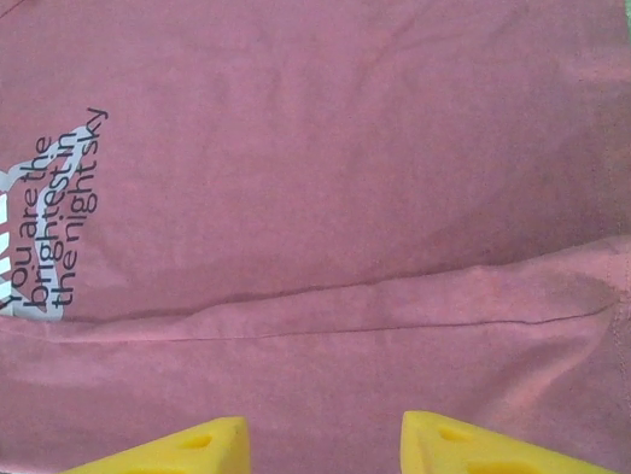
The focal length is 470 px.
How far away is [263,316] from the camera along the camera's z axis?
0.779ft

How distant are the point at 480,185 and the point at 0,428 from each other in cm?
29.9

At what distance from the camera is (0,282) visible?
30.4 centimetres

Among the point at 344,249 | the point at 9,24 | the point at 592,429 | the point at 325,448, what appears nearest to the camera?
the point at 592,429

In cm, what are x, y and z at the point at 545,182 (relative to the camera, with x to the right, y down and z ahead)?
(10.5, -2.5, 21.3)

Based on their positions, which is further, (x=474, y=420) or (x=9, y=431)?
(x=9, y=431)

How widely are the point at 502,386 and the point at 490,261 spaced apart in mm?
55

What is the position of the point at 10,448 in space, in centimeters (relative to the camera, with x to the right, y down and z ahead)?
(-17.5, 12.1, 26.3)

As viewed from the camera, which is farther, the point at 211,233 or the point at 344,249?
the point at 211,233

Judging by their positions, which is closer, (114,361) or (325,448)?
(325,448)

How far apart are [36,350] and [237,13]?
9.52 inches

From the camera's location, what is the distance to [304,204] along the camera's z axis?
0.250 meters

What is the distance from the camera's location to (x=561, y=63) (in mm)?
228

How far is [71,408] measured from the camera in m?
0.258

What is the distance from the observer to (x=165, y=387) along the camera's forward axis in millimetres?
243

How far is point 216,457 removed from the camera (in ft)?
0.234

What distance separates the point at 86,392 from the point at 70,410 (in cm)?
1.4

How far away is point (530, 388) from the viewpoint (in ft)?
0.623

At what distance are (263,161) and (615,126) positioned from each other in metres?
0.173

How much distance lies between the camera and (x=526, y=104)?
227mm

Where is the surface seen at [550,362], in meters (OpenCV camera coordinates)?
(0.097, 0.052, 0.191)

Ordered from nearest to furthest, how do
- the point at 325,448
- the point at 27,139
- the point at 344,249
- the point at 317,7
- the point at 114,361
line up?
the point at 325,448 → the point at 344,249 → the point at 114,361 → the point at 317,7 → the point at 27,139
